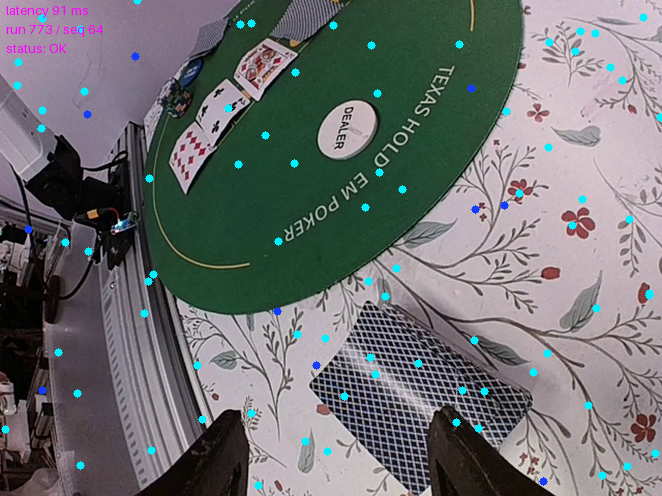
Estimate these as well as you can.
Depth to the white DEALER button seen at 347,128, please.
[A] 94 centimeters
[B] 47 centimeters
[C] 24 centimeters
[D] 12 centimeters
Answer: [C]
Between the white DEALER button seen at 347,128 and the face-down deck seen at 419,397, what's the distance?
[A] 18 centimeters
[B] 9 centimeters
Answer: [A]
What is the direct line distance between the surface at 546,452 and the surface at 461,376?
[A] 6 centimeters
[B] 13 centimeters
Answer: [A]
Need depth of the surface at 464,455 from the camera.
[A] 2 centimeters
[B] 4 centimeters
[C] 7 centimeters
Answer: [C]
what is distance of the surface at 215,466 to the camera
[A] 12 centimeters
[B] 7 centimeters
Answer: [B]
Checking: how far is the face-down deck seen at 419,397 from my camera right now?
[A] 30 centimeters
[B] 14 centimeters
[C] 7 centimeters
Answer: [B]
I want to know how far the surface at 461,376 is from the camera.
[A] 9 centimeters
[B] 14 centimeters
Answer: [B]
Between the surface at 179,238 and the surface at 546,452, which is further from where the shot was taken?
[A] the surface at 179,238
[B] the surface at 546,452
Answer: [A]
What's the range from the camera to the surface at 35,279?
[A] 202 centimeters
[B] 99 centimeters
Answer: [B]
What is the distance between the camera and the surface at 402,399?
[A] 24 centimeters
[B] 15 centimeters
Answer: [B]
